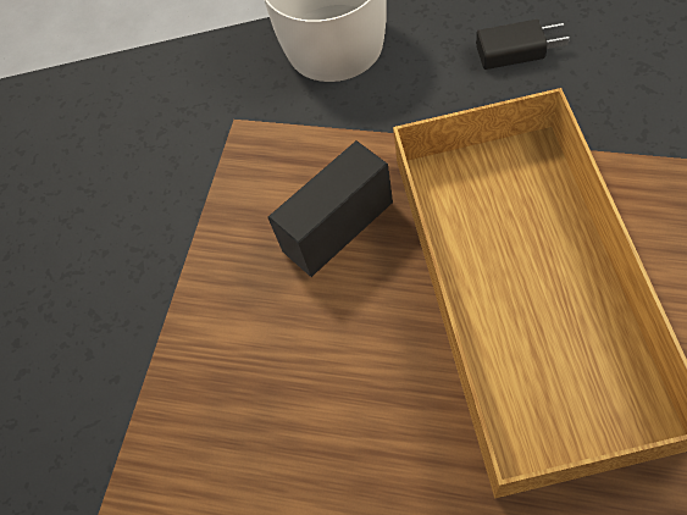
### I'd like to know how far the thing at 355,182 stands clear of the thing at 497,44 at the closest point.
0.118 meters.

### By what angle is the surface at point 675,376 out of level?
90 degrees.

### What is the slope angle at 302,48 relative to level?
87 degrees.

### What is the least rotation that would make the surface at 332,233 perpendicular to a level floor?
0 degrees.

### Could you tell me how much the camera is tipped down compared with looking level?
60 degrees.

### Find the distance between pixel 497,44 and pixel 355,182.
0.155 meters.

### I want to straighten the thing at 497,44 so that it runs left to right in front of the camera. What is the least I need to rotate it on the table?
8 degrees.

